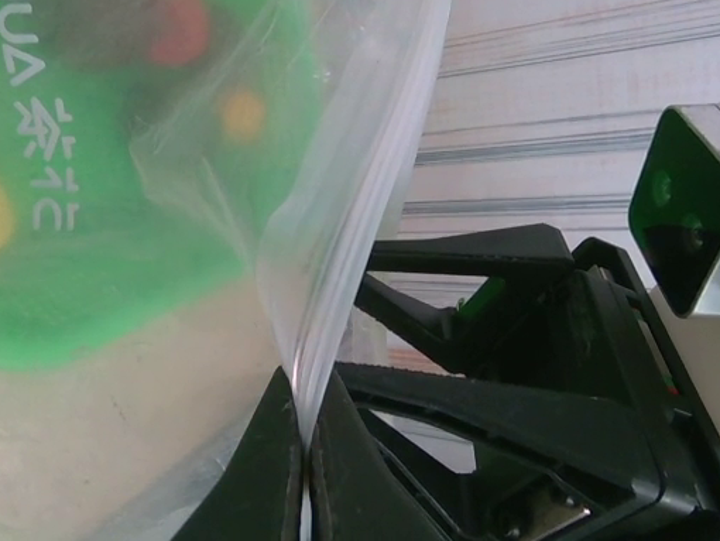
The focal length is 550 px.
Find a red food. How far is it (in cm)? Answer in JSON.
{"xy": [182, 26], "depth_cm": 30.1}
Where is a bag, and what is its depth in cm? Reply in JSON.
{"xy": [141, 89], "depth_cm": 29.9}
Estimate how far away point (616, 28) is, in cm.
63.5
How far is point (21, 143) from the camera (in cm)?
27.1
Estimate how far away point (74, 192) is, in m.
0.284
